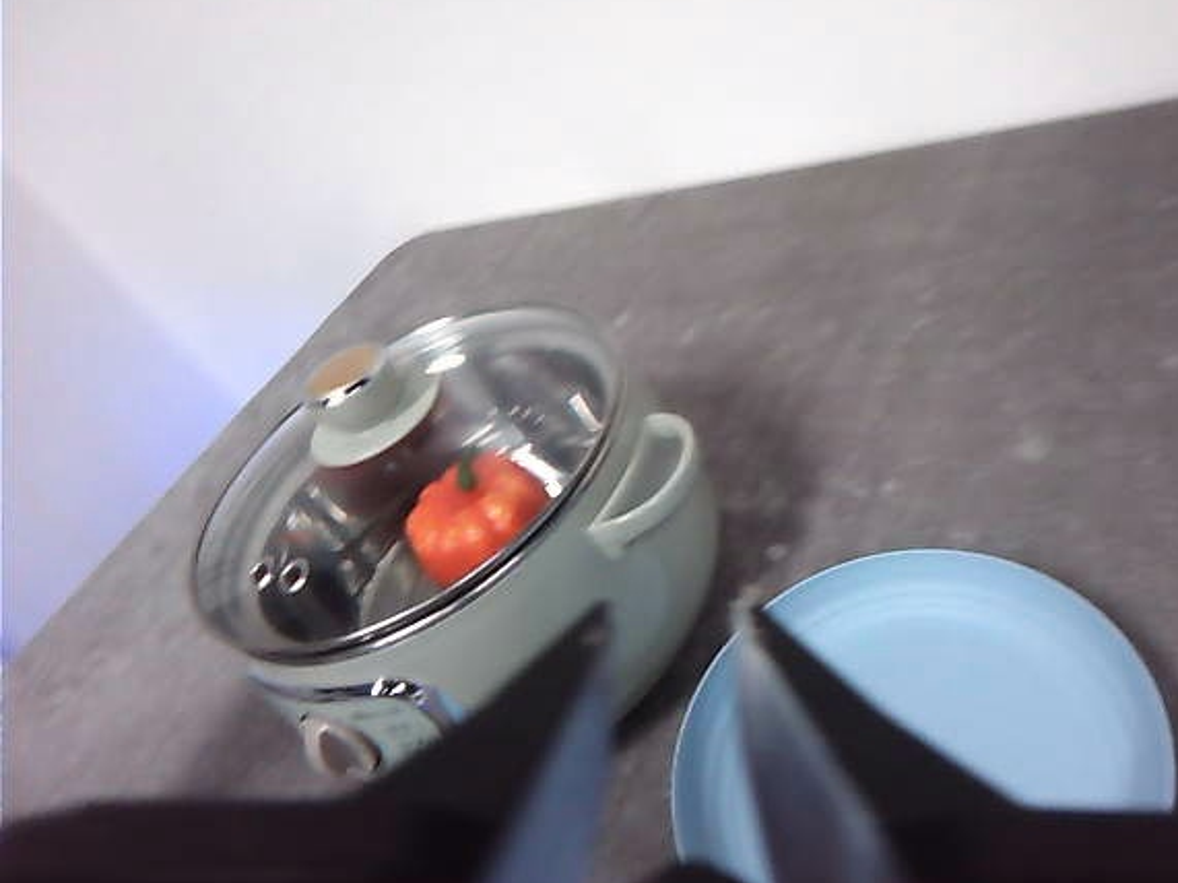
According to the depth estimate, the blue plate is 41.6cm from the camera.
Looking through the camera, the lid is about 53.2cm away.
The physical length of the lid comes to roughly 22.8cm.
